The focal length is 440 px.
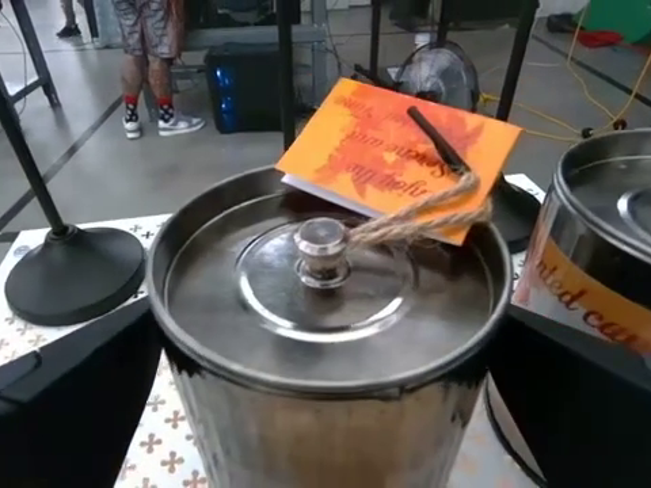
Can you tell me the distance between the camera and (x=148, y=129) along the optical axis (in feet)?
9.044

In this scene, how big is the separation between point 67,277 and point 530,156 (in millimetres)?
2559

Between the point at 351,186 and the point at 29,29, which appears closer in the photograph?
the point at 351,186

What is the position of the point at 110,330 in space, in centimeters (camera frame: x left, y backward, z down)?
(4.1, -8.0, 1.6)

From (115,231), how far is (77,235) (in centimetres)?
2.0

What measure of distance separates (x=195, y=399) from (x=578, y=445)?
0.227ft

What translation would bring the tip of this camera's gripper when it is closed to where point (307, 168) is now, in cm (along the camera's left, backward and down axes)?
(0.6, -1.0, -3.8)

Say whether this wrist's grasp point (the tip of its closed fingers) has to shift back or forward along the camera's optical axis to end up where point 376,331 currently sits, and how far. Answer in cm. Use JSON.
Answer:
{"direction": "back", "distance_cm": 2.4}

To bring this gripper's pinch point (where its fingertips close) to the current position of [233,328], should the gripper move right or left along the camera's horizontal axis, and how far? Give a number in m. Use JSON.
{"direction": "left", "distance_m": 0.019}

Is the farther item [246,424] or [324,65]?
[324,65]

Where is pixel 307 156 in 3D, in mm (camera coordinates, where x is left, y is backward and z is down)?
(5, -122, -24)

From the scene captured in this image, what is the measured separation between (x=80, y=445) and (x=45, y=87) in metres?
3.758

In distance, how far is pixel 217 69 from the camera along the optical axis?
244.8cm

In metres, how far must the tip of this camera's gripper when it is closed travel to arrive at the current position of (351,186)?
0.034

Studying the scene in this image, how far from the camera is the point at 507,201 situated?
0.259 m

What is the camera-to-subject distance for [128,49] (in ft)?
7.123

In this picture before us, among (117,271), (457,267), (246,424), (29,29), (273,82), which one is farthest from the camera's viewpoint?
(29,29)

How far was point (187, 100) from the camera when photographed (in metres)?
3.052

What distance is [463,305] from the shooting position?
0.091 metres

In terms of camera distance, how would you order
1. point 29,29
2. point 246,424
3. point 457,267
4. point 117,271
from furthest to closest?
point 29,29
point 117,271
point 457,267
point 246,424

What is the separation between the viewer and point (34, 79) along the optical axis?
9.741 ft

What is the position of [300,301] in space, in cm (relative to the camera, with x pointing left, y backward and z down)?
(0.5, -9.1, 1.2)

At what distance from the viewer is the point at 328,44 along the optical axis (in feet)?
9.254

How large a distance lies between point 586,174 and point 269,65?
2.566 meters

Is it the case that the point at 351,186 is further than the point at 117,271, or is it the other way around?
the point at 117,271

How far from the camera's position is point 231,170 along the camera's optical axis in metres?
2.321

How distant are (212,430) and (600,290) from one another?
92mm
